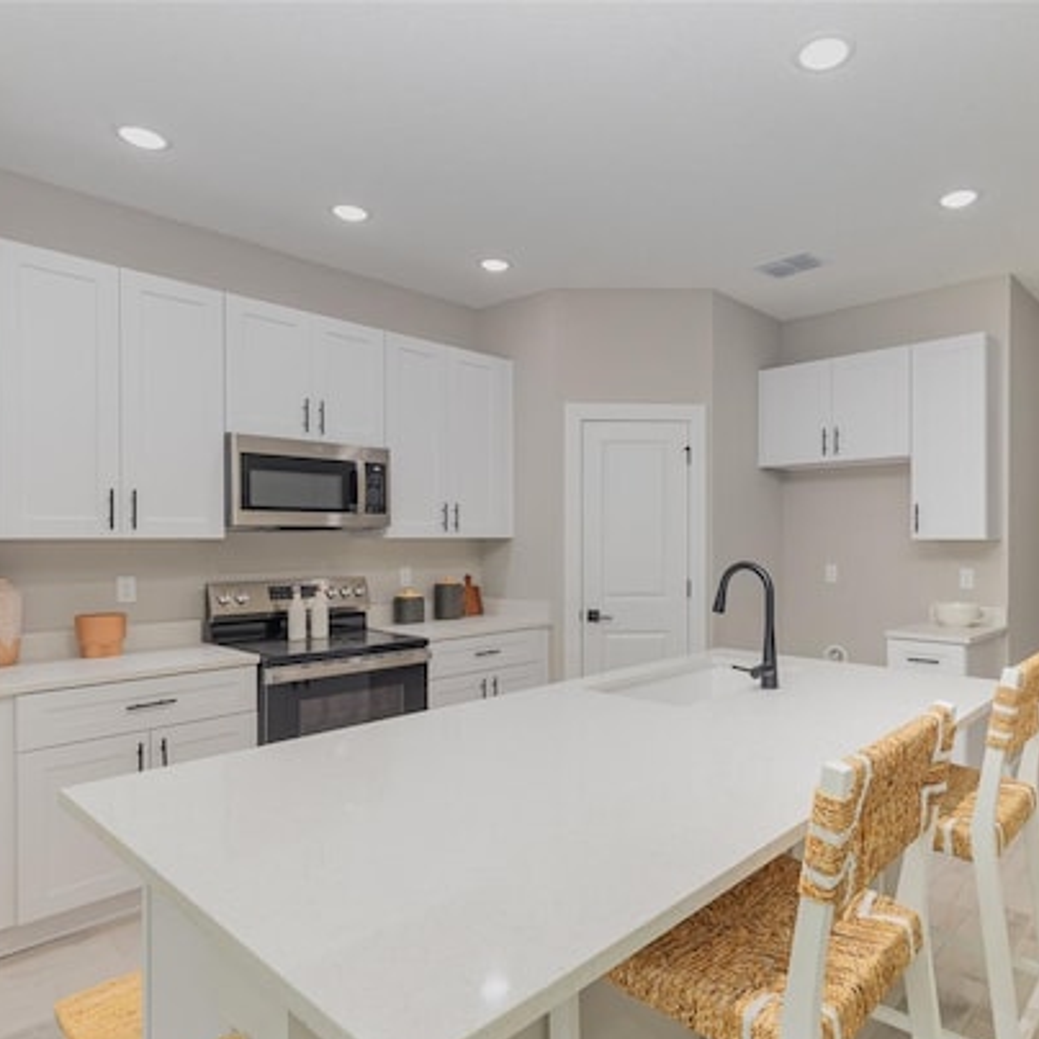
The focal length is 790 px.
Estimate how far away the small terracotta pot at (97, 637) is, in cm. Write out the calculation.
Endpoints: (74, 634), (126, 634)
True span ≈ 20.1 cm
Apparent span = 126 − 74 = 52 px
Distance from the camera = focal length × true span / apparent span = 790 × 20.1 / 52 = 305.4 cm
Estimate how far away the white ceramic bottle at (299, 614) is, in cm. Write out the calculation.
Endpoints: (298, 584), (297, 643)
True span ≈ 27.1 cm
Apparent span = √((298 − 297)² + (643 − 584)²) = 59 px
Distance from the camera = focal length × true span / apparent span = 790 × 27.1 / 59 = 362.9 cm
